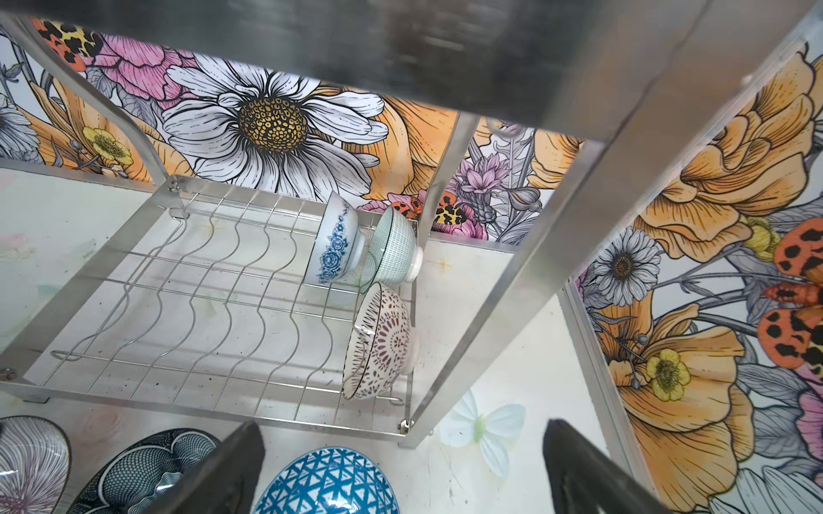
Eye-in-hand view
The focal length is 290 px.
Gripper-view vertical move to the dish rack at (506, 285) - Up.
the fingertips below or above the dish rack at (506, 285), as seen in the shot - Below.
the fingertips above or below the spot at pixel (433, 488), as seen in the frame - Above.
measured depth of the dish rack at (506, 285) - 12.0 cm.
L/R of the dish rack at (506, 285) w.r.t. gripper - Right.
